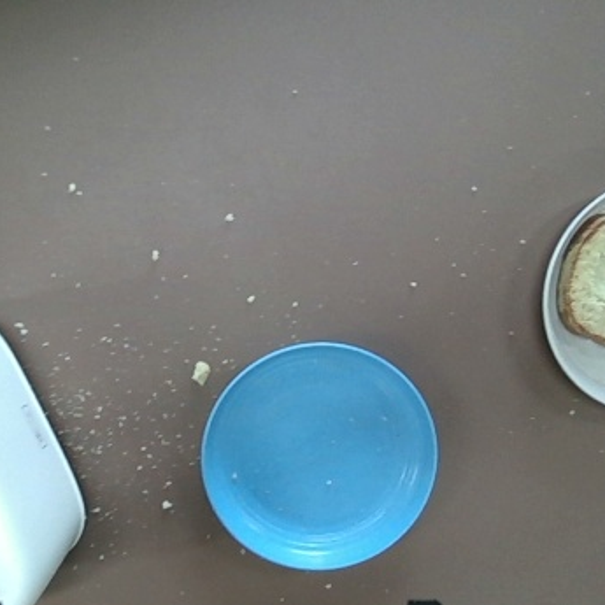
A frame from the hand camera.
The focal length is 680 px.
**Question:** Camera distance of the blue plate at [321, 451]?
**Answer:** 23.0 inches

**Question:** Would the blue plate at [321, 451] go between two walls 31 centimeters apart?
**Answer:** yes

